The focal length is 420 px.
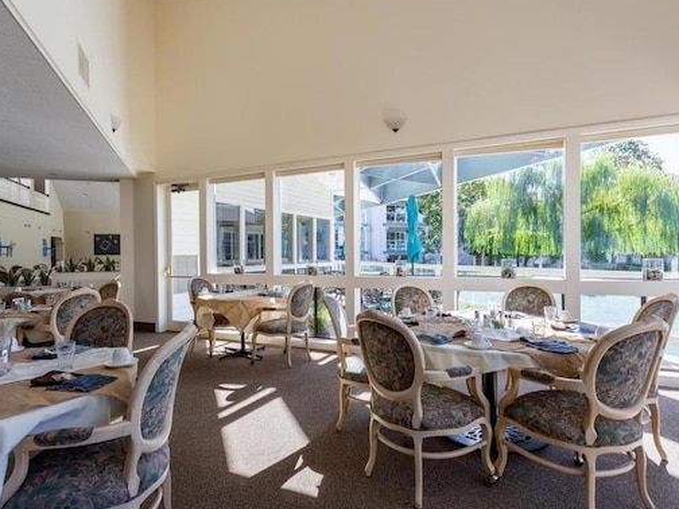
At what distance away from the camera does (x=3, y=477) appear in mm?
1521

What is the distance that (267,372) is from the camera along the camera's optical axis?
4.74 metres

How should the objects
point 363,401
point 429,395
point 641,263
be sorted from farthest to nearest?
point 641,263, point 363,401, point 429,395

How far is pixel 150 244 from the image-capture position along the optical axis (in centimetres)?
698

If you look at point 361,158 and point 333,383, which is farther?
point 361,158

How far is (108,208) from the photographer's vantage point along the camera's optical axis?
1997 cm

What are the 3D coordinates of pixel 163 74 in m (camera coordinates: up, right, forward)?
(2.89, -2.83, 6.61)

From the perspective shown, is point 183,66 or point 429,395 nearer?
point 429,395

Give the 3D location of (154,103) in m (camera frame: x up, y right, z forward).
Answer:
(2.46, -3.00, 6.66)

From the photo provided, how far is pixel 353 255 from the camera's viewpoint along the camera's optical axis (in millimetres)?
5578

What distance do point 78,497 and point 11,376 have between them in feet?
2.85

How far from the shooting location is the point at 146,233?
702 cm

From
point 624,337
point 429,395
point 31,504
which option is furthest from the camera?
point 429,395

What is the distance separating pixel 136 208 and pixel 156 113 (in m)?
1.61

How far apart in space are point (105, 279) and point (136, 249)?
7.92ft

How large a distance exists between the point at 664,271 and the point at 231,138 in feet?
18.2

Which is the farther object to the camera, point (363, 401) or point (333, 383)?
point (333, 383)

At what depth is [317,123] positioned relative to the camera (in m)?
5.60

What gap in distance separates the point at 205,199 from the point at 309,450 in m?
4.74

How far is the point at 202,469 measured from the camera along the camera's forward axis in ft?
8.74

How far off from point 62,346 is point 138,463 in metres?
0.88

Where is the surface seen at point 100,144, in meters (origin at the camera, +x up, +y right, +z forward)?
(1.35, -2.95, 5.04)

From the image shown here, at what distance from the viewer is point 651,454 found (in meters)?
2.90
